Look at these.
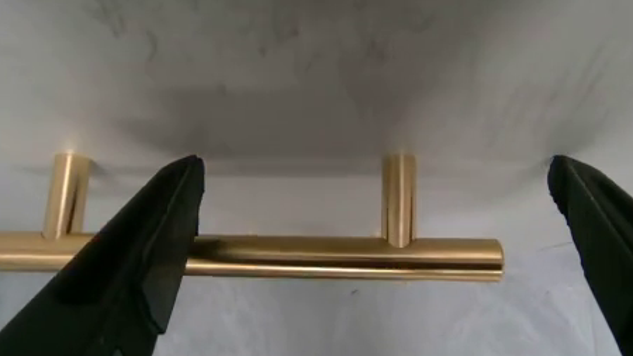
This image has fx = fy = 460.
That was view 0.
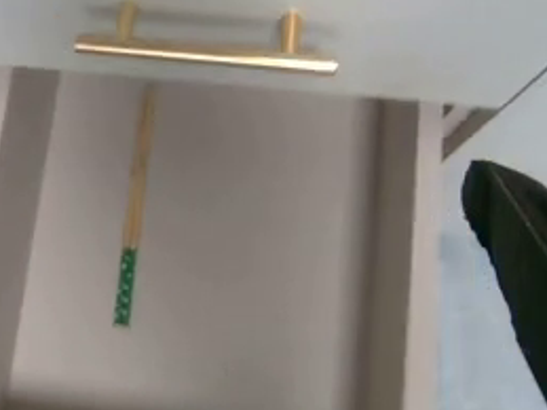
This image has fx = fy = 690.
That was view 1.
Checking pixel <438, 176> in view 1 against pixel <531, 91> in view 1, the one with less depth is pixel <531, 91> in view 1.
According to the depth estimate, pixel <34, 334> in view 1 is 25.0in from the camera.
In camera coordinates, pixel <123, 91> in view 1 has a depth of 26.1in.
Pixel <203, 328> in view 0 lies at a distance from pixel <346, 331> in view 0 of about 6.7in.
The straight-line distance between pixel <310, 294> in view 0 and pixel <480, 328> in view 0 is 7.9in.
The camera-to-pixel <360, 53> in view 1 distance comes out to 16.1in.
